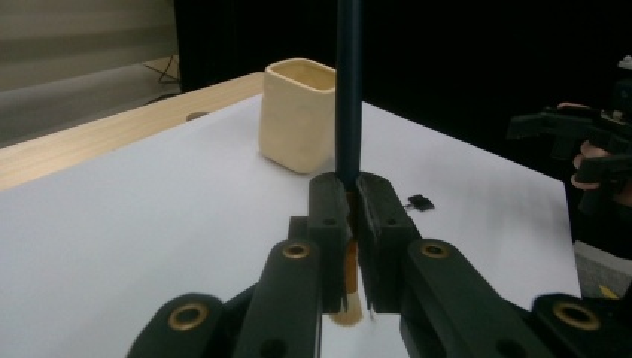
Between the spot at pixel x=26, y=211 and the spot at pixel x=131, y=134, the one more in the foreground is the spot at pixel x=26, y=211.
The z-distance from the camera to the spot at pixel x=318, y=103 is 32.9 centimetres.
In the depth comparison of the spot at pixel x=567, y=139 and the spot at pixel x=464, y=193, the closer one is the spot at pixel x=567, y=139.
